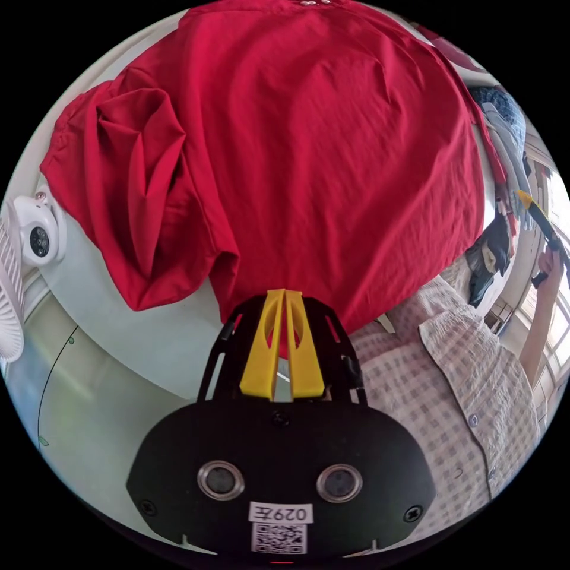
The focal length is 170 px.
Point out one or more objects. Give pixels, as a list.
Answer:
- checked shirt [451, 380]

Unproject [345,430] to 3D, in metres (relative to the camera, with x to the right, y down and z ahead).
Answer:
(0.019, 0.046, 0.041)

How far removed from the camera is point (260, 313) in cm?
9.7

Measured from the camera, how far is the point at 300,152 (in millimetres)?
108

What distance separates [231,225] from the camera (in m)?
0.136

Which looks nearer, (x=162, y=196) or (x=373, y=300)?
(x=162, y=196)

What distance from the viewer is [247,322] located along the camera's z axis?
0.299ft

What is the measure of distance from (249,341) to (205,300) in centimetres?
11.8

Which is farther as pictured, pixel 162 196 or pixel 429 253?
pixel 429 253

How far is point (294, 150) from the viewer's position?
0.107m

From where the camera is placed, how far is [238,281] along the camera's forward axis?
0.552 feet

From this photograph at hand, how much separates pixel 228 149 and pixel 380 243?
0.168m

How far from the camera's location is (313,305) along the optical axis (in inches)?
4.16

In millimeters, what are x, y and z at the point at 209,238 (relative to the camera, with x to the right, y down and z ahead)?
(-51, -34, 101)

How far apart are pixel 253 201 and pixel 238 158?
39 mm

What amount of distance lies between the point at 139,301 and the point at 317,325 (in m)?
0.148

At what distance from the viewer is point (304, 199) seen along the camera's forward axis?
13.2cm

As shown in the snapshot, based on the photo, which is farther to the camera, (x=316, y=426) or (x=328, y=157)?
(x=328, y=157)
